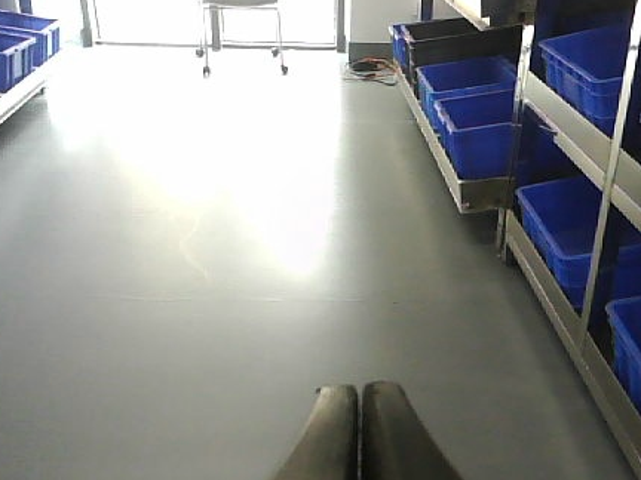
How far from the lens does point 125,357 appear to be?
179.7 centimetres

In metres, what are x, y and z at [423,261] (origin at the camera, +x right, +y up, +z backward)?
(0.317, -0.066, -2.235)

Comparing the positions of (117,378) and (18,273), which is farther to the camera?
(18,273)

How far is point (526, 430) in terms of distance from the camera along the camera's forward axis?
1.53 metres

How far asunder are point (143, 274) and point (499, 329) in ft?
3.40

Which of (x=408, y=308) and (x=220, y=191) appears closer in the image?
(x=408, y=308)

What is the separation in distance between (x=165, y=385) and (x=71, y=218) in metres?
1.08

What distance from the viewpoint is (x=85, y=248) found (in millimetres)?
2345

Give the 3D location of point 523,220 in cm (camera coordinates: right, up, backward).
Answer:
(56.5, 5.6, -202.6)

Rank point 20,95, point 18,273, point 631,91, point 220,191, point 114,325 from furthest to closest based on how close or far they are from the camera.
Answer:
point 20,95 → point 220,191 → point 18,273 → point 114,325 → point 631,91

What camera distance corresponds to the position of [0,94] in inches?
122.60

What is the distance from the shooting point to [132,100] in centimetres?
391.8

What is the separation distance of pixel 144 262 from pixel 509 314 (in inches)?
42.89

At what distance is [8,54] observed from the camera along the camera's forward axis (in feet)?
10.27

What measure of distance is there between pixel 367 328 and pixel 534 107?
72.9 cm

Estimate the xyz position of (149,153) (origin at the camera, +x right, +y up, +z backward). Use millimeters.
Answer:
(-727, 369, -3179)

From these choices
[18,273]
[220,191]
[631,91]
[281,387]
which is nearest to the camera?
[631,91]

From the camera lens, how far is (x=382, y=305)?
6.587ft

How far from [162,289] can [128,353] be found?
12.39 inches

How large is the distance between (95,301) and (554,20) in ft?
4.77

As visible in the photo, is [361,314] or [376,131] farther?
[376,131]

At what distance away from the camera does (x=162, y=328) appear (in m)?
1.91

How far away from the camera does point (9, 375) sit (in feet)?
5.69
